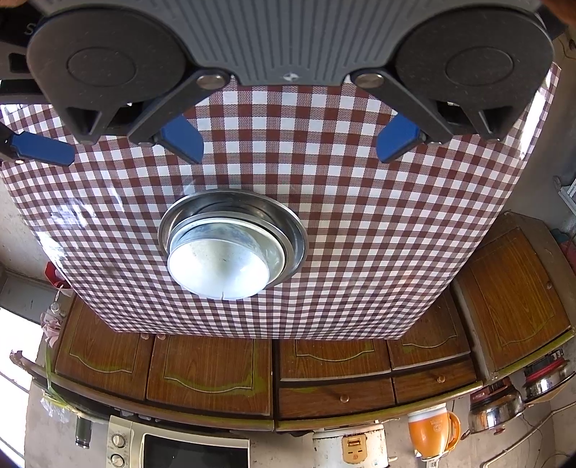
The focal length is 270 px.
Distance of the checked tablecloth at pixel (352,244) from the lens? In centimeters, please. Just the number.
40.9
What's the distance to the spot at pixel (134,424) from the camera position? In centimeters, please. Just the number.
54.1
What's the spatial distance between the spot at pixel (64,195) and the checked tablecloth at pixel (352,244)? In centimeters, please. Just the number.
46.6
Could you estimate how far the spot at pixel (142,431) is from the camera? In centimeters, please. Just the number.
53.2
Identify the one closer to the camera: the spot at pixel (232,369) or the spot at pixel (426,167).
spot at pixel (426,167)
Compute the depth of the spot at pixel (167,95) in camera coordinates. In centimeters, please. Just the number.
6.3
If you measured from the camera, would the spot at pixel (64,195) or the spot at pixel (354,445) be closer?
spot at pixel (64,195)
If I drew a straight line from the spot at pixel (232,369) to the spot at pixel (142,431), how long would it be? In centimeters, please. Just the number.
37.2
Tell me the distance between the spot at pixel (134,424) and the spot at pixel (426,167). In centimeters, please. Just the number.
97.0
